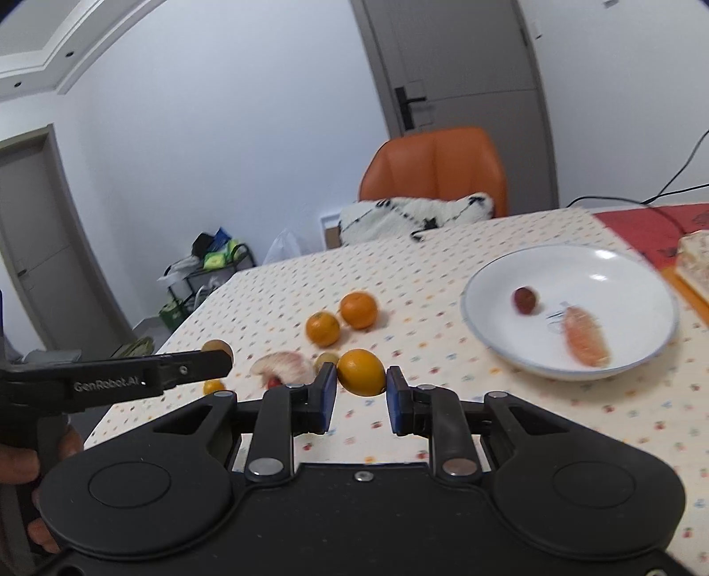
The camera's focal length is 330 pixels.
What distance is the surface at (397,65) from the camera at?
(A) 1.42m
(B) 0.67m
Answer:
(A) 1.42m
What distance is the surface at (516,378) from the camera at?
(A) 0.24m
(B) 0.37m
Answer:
(A) 0.24m
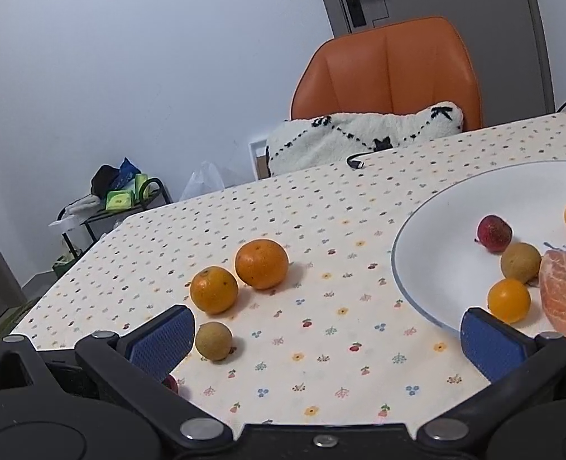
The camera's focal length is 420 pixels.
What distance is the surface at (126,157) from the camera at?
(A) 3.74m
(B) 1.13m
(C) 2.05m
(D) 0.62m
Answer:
(C) 2.05m
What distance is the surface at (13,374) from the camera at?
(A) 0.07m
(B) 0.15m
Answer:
(A) 0.07m
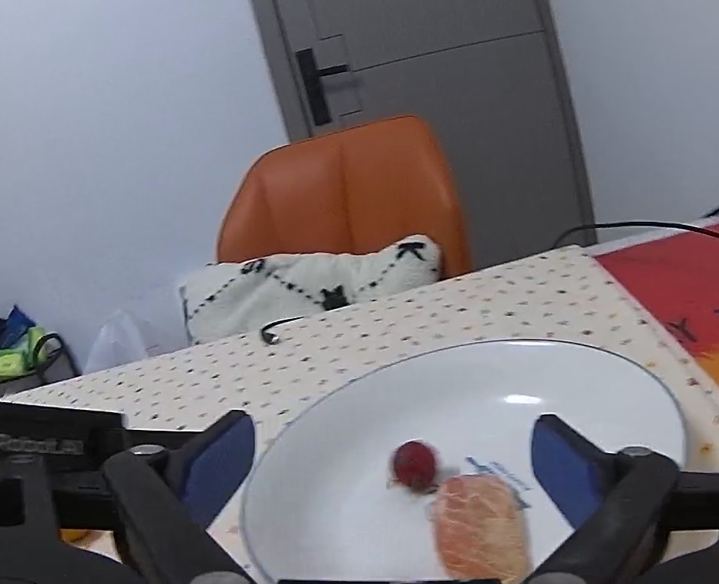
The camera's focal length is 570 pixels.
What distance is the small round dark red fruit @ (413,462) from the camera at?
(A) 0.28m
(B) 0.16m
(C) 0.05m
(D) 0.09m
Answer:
(A) 0.28m
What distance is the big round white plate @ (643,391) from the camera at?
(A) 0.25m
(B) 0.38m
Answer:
(A) 0.25m
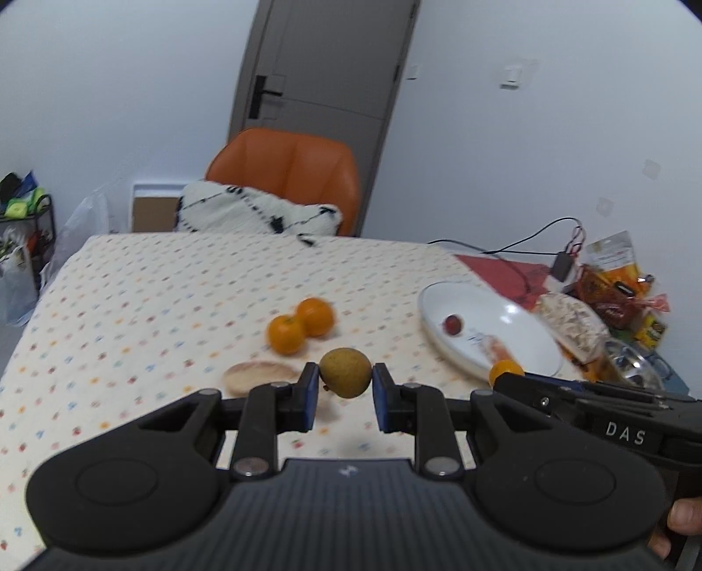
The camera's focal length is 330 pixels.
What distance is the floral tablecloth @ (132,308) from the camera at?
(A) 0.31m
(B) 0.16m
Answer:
(A) 0.31m
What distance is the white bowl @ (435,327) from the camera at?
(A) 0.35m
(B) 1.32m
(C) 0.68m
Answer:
(A) 0.35m
